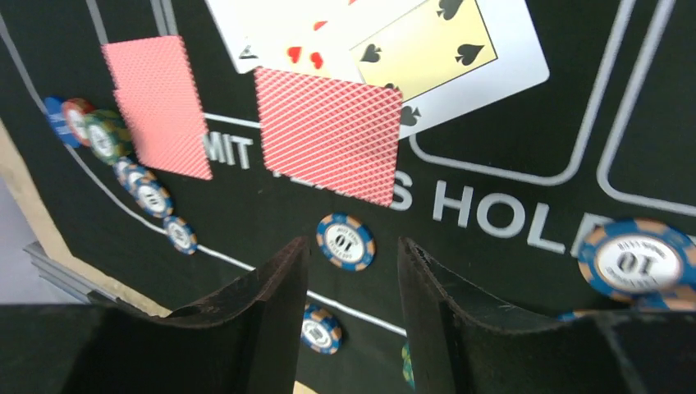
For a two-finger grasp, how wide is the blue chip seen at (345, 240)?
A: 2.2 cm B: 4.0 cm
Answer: B
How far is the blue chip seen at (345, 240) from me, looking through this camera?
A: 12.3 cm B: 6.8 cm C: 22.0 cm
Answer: C
